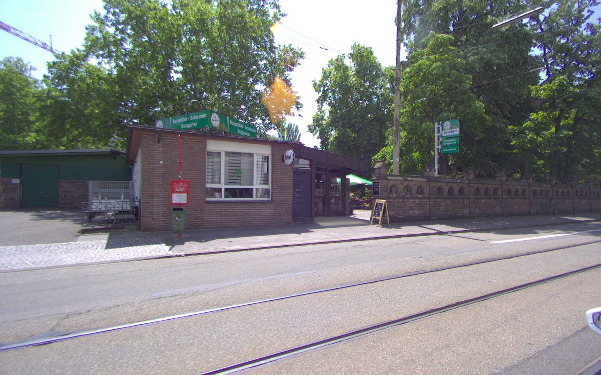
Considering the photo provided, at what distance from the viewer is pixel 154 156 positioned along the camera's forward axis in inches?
417

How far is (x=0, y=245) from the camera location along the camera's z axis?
7.81 meters

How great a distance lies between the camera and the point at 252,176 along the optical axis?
41.6ft

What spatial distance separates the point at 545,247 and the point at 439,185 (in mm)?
8788

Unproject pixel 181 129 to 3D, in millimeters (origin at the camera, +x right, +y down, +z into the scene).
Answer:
(-4223, -2031, 10711)

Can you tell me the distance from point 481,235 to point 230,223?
9.21 m

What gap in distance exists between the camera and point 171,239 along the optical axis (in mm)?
9044

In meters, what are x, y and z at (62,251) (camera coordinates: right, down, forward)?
(-5.87, 1.44, 7.52)

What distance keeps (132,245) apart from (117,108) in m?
14.8

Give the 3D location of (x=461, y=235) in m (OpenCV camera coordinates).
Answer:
(5.59, 1.56, 10.85)

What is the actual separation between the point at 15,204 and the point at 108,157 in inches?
228

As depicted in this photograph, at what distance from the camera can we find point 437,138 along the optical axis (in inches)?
681

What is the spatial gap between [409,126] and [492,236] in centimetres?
884

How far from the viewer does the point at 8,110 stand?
35.9 meters

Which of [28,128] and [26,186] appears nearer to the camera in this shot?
[26,186]

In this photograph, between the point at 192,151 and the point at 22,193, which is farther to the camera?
the point at 22,193

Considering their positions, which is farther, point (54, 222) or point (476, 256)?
point (54, 222)

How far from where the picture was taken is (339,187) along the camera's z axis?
16533 millimetres

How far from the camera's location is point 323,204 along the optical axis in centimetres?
1593

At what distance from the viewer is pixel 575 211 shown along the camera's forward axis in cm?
2406

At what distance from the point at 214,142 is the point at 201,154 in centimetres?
72

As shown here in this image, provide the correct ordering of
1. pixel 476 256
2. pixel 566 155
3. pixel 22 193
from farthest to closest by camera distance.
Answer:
pixel 566 155
pixel 22 193
pixel 476 256

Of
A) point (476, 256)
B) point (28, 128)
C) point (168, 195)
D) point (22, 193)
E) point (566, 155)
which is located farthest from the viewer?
point (28, 128)
